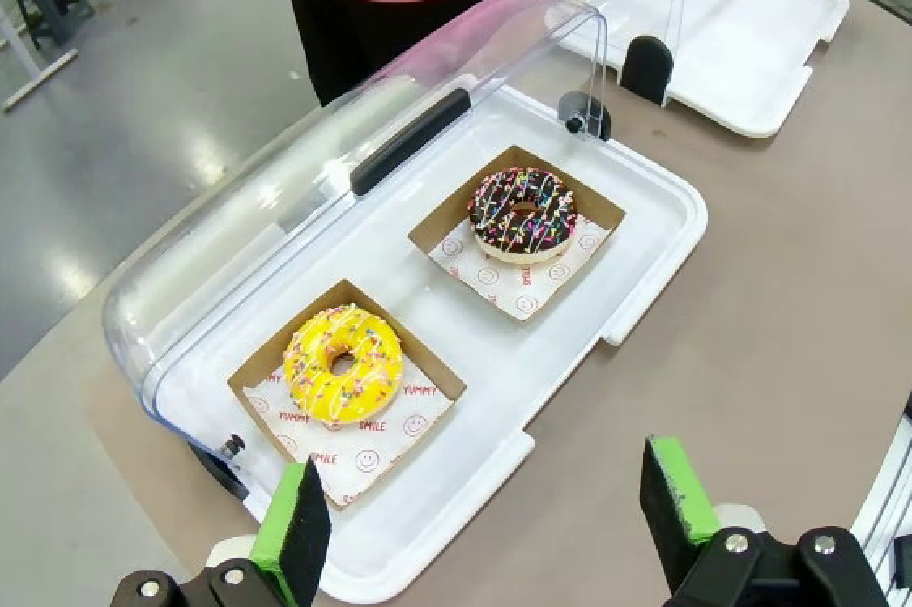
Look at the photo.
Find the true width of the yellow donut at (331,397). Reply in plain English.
roughly 0.092 m

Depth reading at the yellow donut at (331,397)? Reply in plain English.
It's about 0.421 m away.

